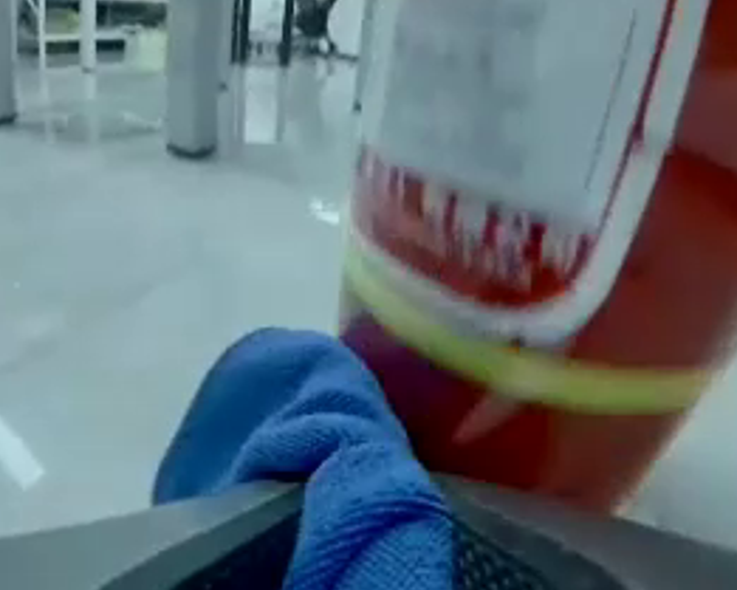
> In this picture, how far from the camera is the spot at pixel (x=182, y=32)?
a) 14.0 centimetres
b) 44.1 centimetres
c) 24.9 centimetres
b
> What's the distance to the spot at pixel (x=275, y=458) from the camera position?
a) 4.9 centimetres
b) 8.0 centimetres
b
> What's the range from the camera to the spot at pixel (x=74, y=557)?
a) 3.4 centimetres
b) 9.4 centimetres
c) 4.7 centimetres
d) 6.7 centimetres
c
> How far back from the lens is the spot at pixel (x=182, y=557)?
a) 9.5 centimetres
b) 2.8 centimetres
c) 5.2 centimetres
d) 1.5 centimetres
c
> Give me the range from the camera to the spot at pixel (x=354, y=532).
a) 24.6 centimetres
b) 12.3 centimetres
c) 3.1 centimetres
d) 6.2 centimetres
d
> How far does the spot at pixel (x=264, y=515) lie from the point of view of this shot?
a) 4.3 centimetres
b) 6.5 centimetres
b
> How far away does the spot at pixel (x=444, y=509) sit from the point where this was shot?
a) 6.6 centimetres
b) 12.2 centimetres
a
